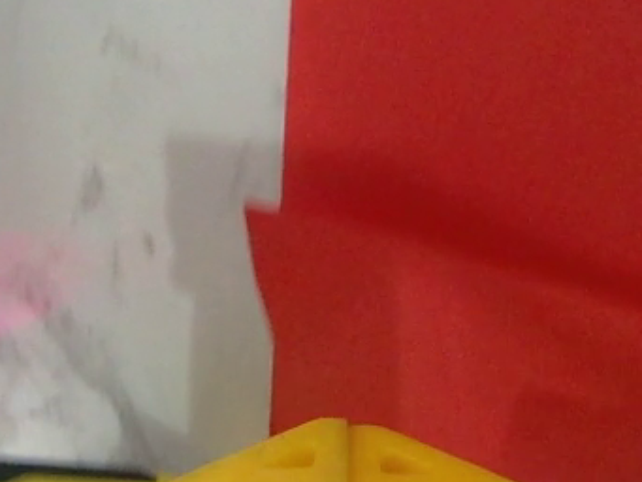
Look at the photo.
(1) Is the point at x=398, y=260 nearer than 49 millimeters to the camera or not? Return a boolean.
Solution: false
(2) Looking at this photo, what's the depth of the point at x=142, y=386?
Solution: ~183 millimeters
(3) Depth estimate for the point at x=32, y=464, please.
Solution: ~159 millimeters
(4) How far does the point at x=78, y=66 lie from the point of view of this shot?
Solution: ~180 millimeters
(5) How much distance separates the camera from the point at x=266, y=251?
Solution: ~142 millimeters
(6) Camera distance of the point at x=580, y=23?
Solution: ~93 millimeters
